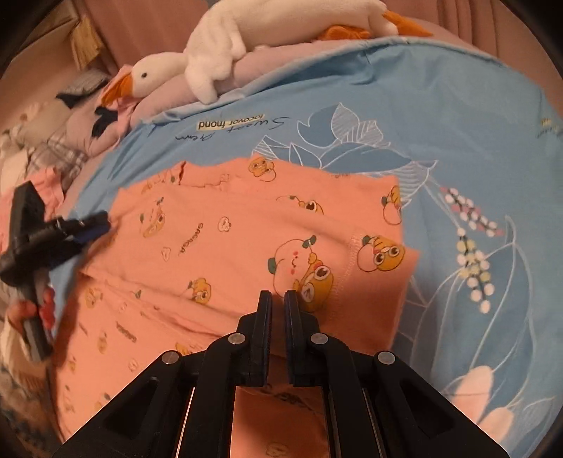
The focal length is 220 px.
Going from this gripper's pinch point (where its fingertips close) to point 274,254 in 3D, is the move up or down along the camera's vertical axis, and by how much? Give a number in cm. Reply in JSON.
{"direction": "up", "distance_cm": 2.8}

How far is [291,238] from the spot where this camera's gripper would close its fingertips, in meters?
0.04

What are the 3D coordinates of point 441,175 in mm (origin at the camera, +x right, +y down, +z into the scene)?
(137, -57, 142)

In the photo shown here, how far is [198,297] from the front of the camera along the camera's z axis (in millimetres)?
143

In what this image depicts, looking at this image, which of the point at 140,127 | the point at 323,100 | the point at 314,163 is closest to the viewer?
the point at 314,163

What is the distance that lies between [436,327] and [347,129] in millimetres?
204

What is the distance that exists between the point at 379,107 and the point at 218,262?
259 millimetres

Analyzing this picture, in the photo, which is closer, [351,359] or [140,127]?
[351,359]

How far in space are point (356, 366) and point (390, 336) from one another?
0.138 feet

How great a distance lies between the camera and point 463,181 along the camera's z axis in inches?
5.21

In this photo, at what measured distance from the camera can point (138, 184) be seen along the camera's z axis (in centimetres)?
26.3

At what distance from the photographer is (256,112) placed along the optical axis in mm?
277

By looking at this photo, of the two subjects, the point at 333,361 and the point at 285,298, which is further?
the point at 285,298

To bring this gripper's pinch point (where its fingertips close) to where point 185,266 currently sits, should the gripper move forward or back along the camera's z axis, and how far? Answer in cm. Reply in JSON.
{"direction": "forward", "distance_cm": 3.2}

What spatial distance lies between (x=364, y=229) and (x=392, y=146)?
4.47 inches

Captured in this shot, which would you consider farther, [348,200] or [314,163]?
[314,163]

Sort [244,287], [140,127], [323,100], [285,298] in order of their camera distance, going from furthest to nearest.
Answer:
1. [140,127]
2. [323,100]
3. [244,287]
4. [285,298]

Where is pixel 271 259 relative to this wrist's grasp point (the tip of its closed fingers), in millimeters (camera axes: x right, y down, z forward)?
(-7, -26, 8)

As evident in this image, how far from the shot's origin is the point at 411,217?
5.20 inches

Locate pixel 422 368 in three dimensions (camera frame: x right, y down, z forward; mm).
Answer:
(77, 69, 84)

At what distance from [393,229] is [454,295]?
0.192ft

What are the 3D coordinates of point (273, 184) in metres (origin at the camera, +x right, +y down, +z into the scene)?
(-0.006, -0.048, 0.175)

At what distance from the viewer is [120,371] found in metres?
0.12

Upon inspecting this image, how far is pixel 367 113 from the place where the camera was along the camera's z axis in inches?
8.42

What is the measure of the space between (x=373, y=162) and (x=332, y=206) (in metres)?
0.07

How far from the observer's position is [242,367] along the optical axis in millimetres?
67

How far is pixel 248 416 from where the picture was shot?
0.09 meters
